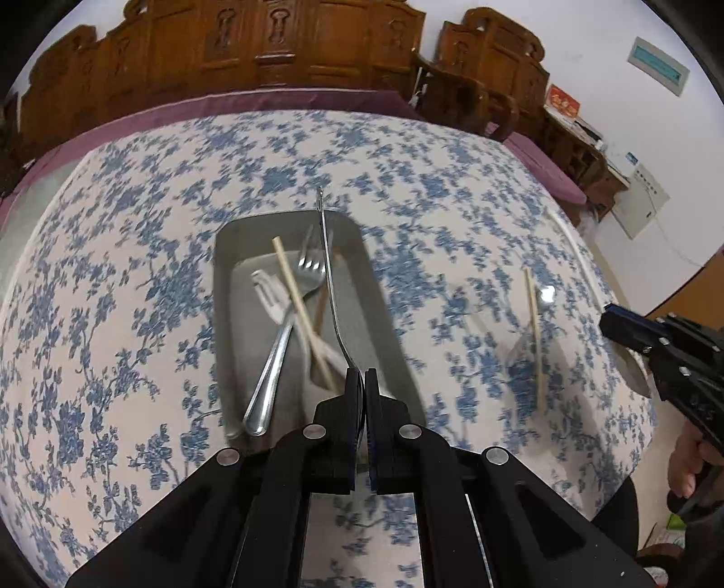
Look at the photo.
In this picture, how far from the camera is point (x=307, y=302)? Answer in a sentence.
The distance from the camera to point (x=307, y=302) is 24.4 cm.
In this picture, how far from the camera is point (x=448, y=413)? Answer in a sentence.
The distance from the camera to point (x=448, y=413) is 22.1 cm.
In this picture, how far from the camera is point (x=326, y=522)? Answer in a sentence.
The distance from the camera to point (x=326, y=522) is 15.9 cm.
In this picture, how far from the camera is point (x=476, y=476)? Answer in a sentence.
The distance from the camera to point (x=476, y=476) is 6.3 cm.
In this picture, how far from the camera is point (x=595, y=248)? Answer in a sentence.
The distance from the camera to point (x=595, y=248) is 133.3 cm.
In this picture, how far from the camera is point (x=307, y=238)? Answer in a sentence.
The distance from the camera to point (x=307, y=238) is 24.5 cm.
